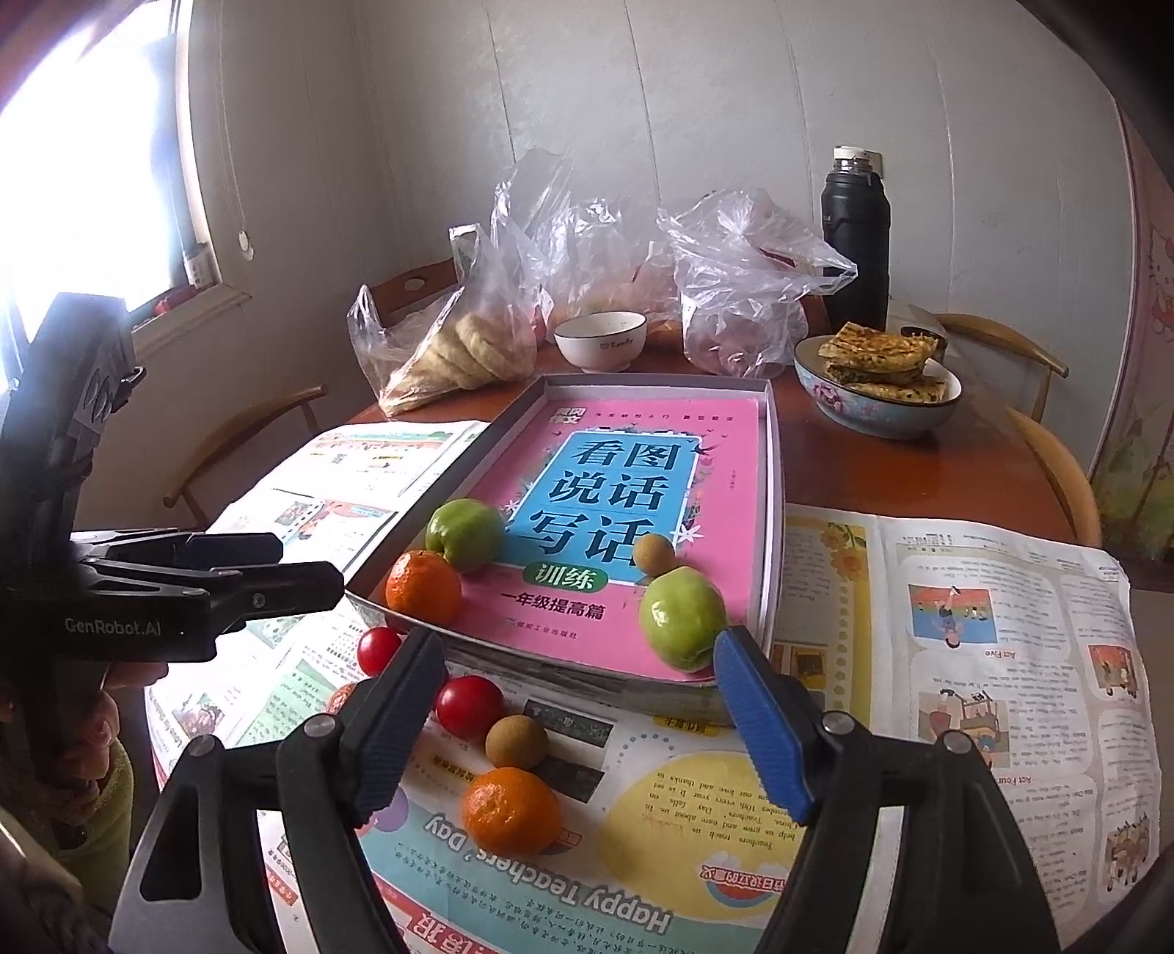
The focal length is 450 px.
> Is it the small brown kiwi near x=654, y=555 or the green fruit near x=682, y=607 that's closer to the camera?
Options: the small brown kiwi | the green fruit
the green fruit
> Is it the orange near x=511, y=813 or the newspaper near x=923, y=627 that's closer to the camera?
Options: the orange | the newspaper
the orange
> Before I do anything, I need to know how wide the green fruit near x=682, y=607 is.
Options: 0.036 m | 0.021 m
0.036 m
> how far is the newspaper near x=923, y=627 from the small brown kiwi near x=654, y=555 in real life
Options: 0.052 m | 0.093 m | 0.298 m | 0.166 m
0.166 m
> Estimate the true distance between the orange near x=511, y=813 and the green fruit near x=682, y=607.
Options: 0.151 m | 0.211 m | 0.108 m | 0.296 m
0.108 m
